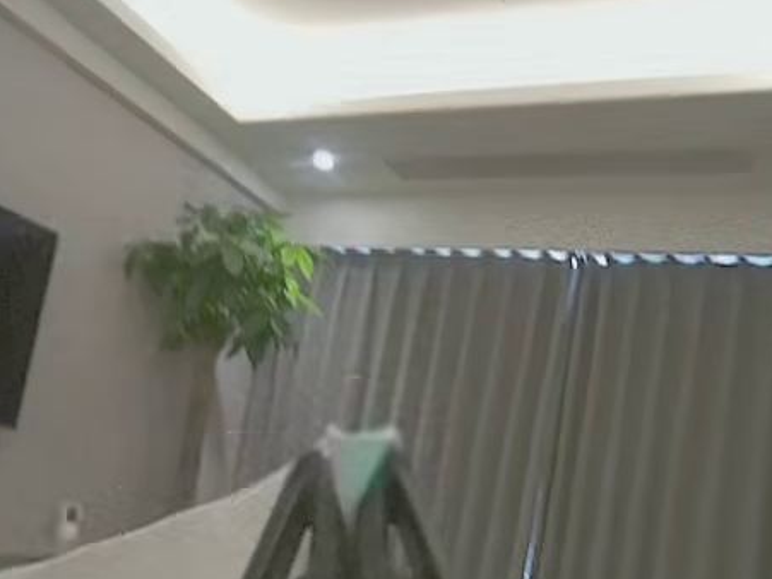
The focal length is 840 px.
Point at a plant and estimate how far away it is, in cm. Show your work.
Pixel: (230, 271)
Opposite edges: (128, 270), (309, 295)
Size in the image = sqrt((309 - 128)**2 + (295 - 270)**2) = 183 px
Physical size ~ 77.2 cm
Depth = focal length * physical size / size in the image = 840 * 77.2 / 183 = 354.4 cm
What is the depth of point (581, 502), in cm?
356.8
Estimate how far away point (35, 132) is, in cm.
295.1
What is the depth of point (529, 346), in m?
3.778
